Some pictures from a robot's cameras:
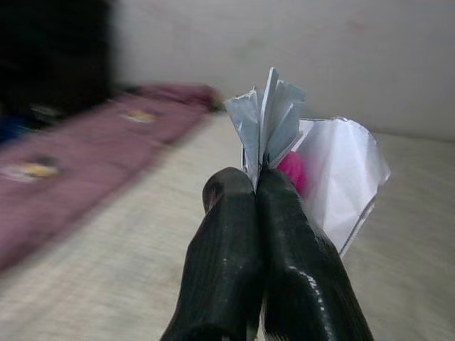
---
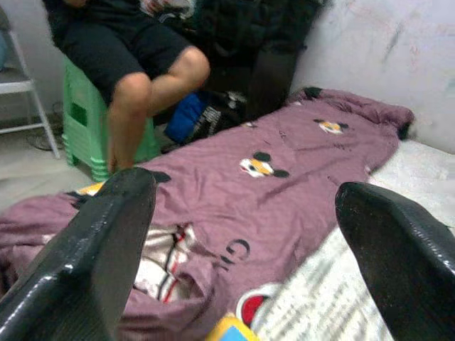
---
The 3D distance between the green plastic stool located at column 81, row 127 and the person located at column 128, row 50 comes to 14.8in.
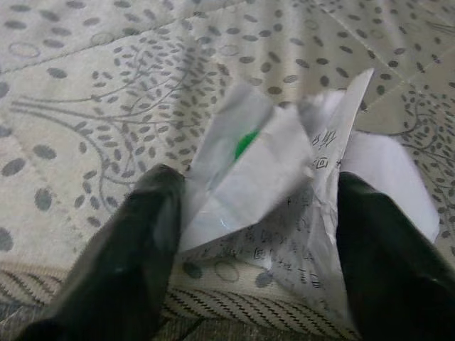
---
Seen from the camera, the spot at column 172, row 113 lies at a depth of 4.6in.
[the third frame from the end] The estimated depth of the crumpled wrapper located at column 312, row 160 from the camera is 4.6in.
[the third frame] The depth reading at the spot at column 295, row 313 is 3.4in.
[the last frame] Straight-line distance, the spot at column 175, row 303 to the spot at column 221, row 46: 4.6in.
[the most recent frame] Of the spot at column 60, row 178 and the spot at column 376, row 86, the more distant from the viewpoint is the spot at column 376, row 86.
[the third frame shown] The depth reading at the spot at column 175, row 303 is 3.2in.
